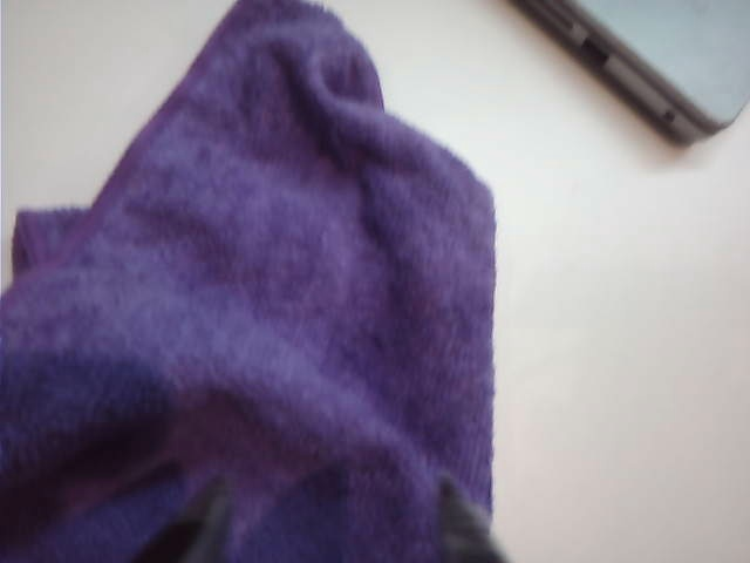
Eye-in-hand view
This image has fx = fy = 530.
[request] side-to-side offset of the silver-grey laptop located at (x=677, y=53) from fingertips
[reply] 138 mm right.
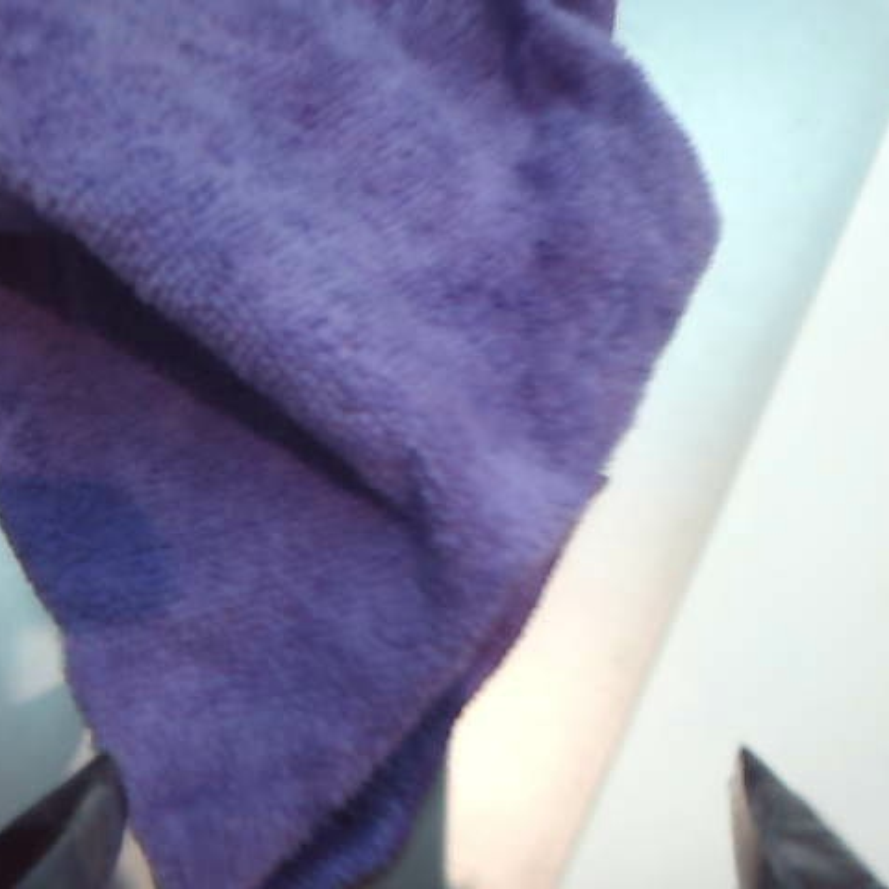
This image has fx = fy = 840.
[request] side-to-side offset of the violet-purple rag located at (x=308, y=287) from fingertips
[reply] 22 mm left.
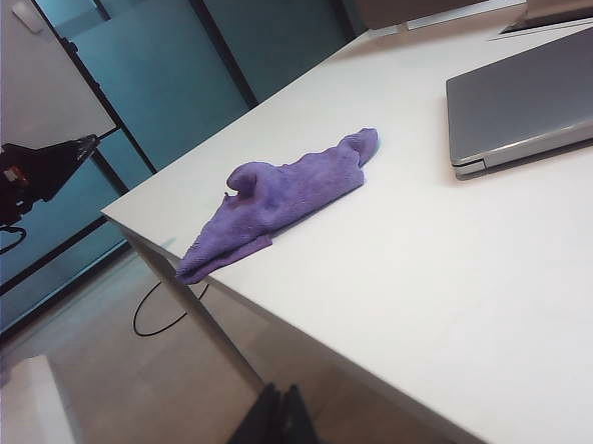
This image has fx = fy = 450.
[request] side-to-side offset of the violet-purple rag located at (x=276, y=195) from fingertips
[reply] 52 mm left.
